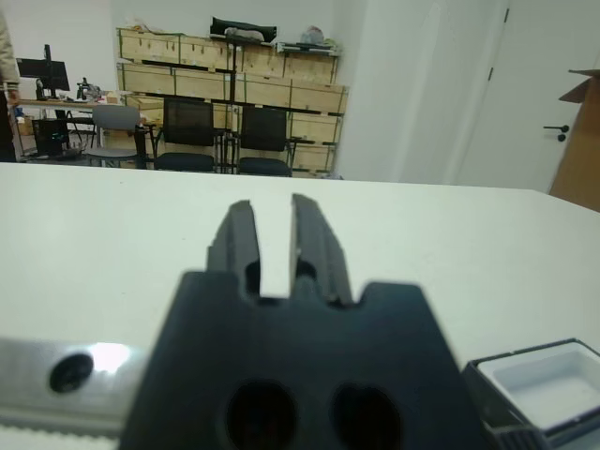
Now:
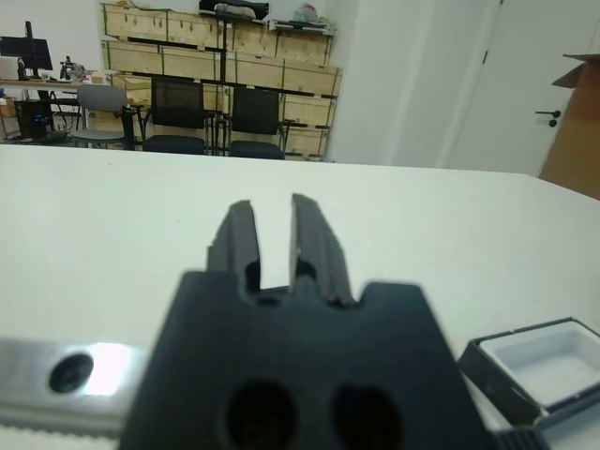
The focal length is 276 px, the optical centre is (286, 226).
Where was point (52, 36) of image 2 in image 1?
[69, 59]
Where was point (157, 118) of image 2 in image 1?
[168, 136]
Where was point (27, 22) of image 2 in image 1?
[46, 45]
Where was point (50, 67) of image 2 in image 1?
[67, 88]
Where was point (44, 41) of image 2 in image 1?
[62, 63]
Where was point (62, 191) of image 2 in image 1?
[74, 209]
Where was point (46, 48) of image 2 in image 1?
[64, 70]
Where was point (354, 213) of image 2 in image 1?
[357, 230]
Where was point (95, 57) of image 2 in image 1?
[110, 79]
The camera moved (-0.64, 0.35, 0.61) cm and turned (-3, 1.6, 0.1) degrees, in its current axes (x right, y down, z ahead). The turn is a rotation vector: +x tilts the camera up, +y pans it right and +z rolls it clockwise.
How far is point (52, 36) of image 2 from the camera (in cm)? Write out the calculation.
Same point in image 1: (69, 59)
Lens distortion: too large to triangulate
Depth by eye ≈ 282.6 cm
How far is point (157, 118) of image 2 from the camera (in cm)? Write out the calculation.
Same point in image 1: (168, 136)
Lens distortion: small
Without the rotation = (168, 136) rotated by (3, -1.6, -0.1) degrees = (156, 119)
Disparity in x = 156 - 157 = -1 px, too small to triangulate
Depth by eye ≈ 251.8 cm
